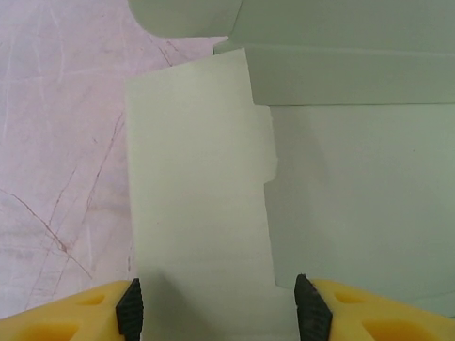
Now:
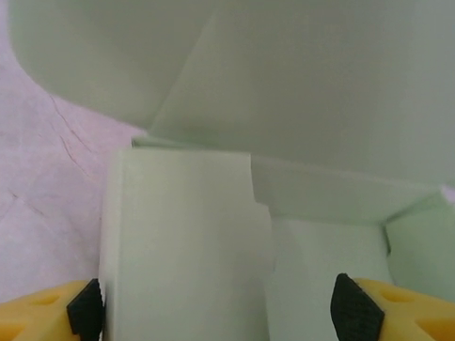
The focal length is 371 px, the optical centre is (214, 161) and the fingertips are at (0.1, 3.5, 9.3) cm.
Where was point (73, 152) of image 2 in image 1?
[172, 61]
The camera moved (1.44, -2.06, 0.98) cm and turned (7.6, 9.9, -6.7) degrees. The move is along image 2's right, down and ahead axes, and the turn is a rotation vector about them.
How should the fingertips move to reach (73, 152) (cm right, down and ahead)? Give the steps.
Same point in image 1: (172, 61)
Lens distortion: small
Corrected for the turn = (172, 61) rotated by (-7.6, -9.9, 6.7) degrees = (117, 102)
Parallax in y = 102 - 152 = -50 px
Pixels from centre = 102 - 161 = -59 px
Depth = (focal length · move down - pixels from centre · move ahead) / parallax = (371 · (-2.06) - (-59) · 0.98) / (-50) = (-764.26 - (-57.82)) / (-50) = -706.44 / (-50) = 14.1 cm
Right of the camera = (x - centre x) · depth / focal length = (73 - 214) · 14.1 / 371 = -5.4 cm
Down from the camera = (y - centre y) · depth / focal length = (152 - 161) · 14.1 / 371 = -0.3 cm
From the fingertips = (right, down, depth) - fingertips = (-5.4, -0.3, 14.1) - (0.1, 3.5, 9.3) = (-5.5, -3.8, 4.8) cm
Would closing now pinch that exact spot? no
